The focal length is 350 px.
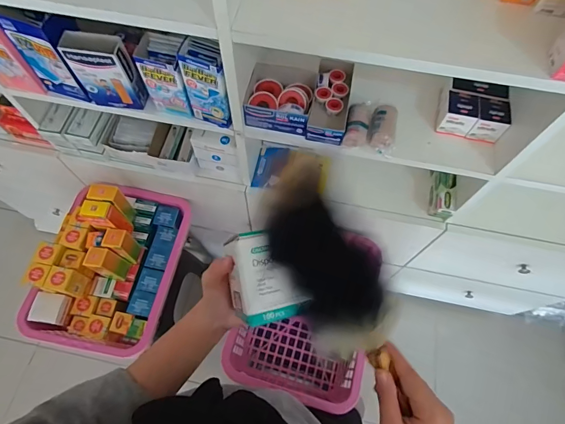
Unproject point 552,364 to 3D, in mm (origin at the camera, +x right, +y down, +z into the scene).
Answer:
(1017, 576, 1339)

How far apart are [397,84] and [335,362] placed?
67.8cm

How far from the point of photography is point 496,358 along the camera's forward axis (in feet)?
4.619

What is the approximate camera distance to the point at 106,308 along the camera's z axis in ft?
2.893

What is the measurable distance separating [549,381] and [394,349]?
1.402 m

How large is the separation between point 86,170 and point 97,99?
0.327m

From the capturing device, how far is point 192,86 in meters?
0.607

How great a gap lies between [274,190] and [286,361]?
0.711 m

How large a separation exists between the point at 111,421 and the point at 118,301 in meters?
0.571

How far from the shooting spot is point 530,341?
1368 mm

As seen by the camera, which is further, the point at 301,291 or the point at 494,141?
the point at 494,141

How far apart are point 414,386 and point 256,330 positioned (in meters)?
0.649

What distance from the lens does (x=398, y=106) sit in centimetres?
68.1

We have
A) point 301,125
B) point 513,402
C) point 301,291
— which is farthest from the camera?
point 513,402

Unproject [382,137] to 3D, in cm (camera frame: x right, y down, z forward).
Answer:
(18.0, -13.4, 63.7)

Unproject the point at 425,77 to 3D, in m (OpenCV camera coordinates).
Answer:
(0.279, -0.263, 0.693)

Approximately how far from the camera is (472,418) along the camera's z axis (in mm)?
1411

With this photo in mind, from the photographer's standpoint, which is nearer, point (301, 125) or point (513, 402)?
point (301, 125)

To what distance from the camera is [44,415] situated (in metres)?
0.367

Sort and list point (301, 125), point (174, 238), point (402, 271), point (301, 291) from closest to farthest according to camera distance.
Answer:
point (301, 291)
point (301, 125)
point (174, 238)
point (402, 271)

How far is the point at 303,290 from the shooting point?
1.132ft

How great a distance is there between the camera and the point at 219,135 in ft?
2.538

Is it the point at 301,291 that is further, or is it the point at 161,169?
the point at 161,169
